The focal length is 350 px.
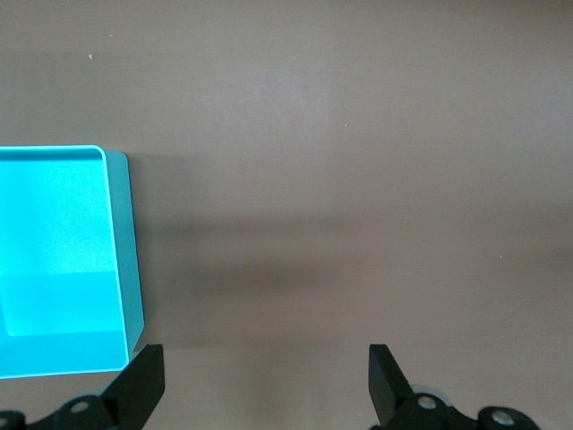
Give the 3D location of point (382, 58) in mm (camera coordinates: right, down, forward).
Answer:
(145, -249, 537)

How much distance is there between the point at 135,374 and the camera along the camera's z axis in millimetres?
124

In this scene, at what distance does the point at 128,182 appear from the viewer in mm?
531

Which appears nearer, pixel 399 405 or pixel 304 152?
pixel 399 405

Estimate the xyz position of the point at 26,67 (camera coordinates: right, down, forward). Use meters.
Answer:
(-0.379, -0.218, 0.496)

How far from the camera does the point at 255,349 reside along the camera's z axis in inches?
24.69

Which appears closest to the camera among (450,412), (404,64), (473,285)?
(450,412)

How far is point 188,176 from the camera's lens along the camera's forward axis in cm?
54.9

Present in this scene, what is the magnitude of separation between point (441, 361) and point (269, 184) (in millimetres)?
479

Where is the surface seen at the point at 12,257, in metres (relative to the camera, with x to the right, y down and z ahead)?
(-0.442, 0.062, 0.550)

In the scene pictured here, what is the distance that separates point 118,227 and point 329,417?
52.9 cm

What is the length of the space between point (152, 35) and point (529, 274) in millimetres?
761

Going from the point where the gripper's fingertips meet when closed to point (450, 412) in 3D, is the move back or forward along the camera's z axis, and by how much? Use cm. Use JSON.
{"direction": "back", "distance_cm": 6.5}

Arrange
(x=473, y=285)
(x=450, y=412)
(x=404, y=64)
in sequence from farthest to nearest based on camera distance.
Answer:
1. (x=473, y=285)
2. (x=404, y=64)
3. (x=450, y=412)

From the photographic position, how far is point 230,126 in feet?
1.77

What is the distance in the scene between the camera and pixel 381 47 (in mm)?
533

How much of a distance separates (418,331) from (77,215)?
0.63 meters

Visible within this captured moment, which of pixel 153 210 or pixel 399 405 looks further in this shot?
pixel 153 210

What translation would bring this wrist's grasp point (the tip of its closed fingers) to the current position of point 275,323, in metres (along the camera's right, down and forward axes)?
(-0.015, 0.125, 0.454)

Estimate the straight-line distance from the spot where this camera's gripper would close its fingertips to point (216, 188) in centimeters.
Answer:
42.2

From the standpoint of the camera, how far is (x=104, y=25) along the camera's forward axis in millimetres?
493

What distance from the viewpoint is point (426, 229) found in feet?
1.99

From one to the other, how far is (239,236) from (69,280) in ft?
0.95

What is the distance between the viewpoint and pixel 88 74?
19.88 inches

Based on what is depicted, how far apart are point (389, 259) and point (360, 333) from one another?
15.0 cm

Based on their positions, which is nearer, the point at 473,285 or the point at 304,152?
the point at 304,152

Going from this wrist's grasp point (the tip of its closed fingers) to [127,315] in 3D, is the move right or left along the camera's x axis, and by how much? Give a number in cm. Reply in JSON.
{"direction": "left", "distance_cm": 22.3}
